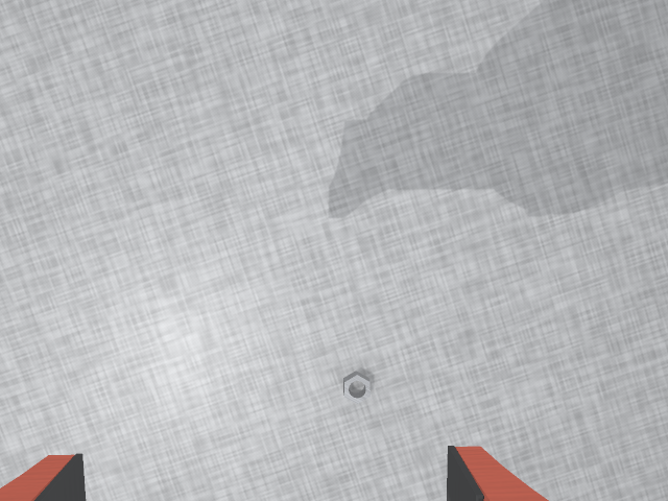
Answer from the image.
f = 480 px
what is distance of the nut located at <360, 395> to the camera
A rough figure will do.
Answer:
30 centimetres
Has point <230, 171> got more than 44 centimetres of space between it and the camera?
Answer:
no
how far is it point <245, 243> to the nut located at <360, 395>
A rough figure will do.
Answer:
12 centimetres
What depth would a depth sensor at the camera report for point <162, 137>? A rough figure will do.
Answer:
29 centimetres
